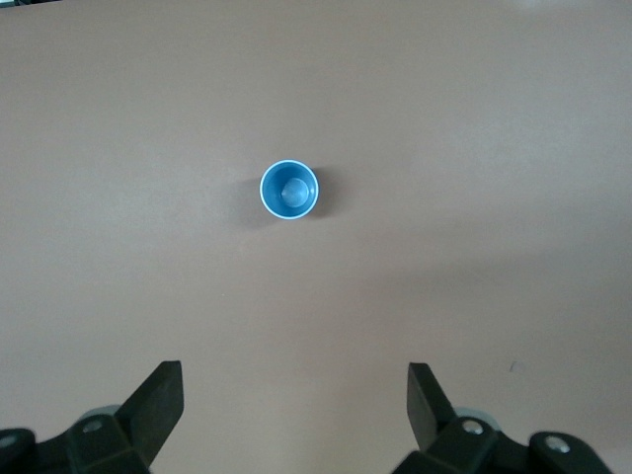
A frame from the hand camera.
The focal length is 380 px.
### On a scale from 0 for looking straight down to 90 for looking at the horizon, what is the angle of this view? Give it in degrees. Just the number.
4

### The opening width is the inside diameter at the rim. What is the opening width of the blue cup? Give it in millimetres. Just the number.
70

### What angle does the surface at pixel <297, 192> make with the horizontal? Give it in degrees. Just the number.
13

